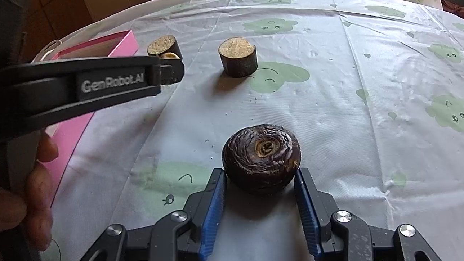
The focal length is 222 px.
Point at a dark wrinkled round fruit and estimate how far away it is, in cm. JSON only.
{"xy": [261, 158], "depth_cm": 11.3}
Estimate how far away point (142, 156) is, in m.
0.147
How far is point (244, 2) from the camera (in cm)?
32.0
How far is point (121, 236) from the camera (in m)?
0.061
